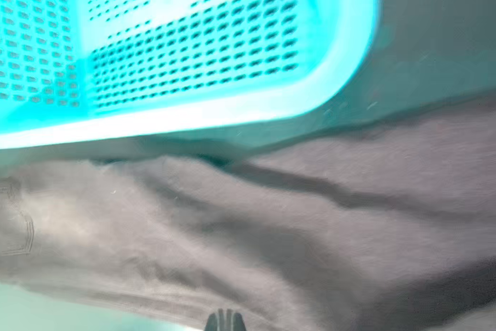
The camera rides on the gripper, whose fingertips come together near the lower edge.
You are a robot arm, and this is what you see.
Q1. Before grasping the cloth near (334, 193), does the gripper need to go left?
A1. No.

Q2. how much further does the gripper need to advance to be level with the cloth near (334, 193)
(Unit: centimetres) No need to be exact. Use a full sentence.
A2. Looking down the gripper's axis, the fingertips are behind the cloth near (334, 193) by 11 cm.

